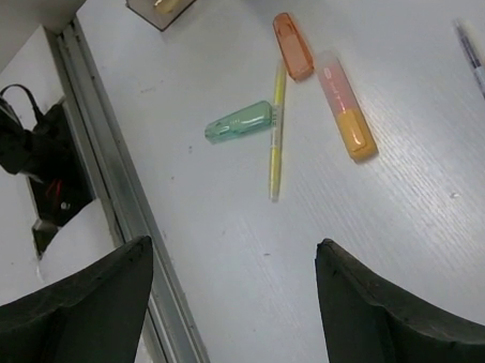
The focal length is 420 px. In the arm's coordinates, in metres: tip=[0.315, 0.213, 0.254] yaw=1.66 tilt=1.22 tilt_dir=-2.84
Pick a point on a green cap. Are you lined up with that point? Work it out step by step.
Green cap: pixel (240, 122)
Going straight down, the gripper lands at: (391, 287)
Gap right in the image ≈ -0.139 m
Gap up in the image ≈ 0.176 m
Image right, in the arm's axes = (cos(yaw), sin(yaw)) = (cos(1.66), sin(1.66)) = (-0.089, 0.996)
Image up, in the arm's axes = (-sin(yaw), cos(yaw)) = (-0.996, -0.089)
Move = gap right × image right + gap up × image up = -0.139 × (-0.089, 0.996) + 0.176 × (-0.996, -0.089) = (-0.163, -0.154) m
Goal = tip + move = (0.315, 0.213) + (-0.163, -0.154) = (0.152, 0.059) m
Distance to move = √((-0.163)² + (-0.154)²) = 0.224 m
Lined up (within 0.02 m)? 0.224 ≥ 0.02, so no
